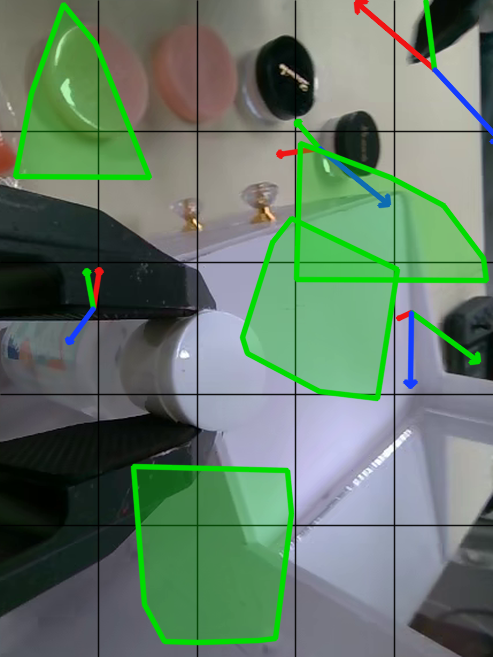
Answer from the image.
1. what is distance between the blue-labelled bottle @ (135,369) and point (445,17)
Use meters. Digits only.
0.216
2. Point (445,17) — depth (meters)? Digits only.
0.201
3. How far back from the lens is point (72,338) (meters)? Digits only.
0.107
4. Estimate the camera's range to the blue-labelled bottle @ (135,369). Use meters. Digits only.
0.089
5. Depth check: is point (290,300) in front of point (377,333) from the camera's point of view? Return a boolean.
True
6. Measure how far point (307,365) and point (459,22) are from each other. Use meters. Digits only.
0.167
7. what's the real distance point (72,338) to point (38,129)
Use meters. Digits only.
0.169
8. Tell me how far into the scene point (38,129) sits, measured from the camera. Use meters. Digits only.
0.224
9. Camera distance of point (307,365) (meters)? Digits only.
0.196
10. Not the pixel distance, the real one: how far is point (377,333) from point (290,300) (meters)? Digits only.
0.070
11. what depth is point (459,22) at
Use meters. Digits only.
0.199
